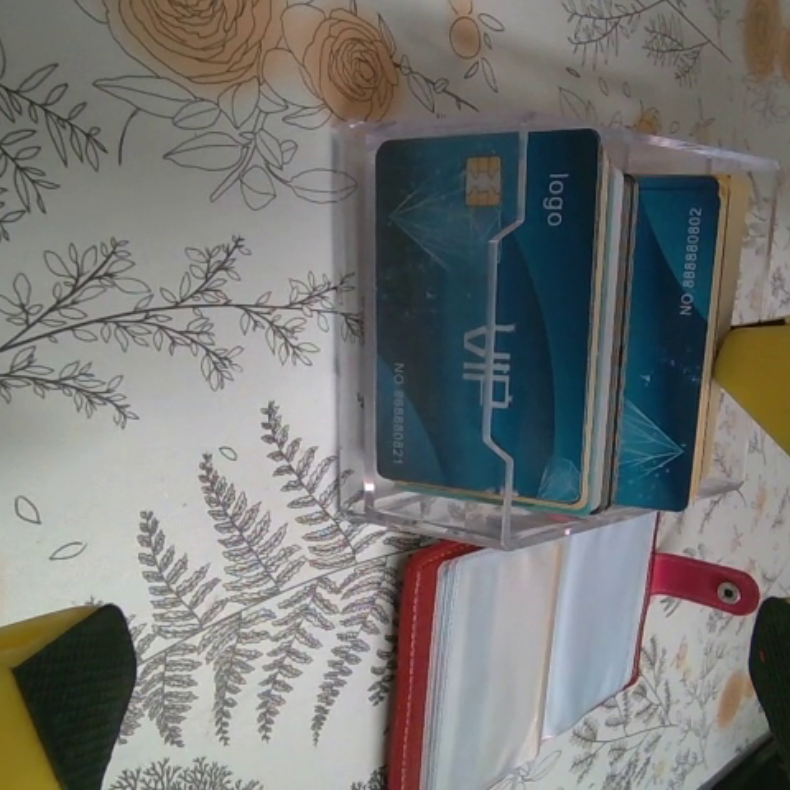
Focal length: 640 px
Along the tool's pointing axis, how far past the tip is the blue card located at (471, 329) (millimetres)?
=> about 76 mm
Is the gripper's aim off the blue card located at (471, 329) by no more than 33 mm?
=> yes
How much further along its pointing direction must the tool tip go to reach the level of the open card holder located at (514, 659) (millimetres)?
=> about 96 mm
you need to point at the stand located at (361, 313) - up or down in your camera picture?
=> up
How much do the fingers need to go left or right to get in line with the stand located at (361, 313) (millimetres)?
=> left: 20 mm
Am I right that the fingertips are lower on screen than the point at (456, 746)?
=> no
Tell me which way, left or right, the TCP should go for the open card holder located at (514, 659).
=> right
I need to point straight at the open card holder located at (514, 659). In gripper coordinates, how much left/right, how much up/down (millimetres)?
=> right: 29 mm / down: 114 mm
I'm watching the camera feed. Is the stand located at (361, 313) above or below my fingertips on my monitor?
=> above
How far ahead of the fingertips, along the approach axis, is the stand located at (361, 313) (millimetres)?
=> about 95 mm
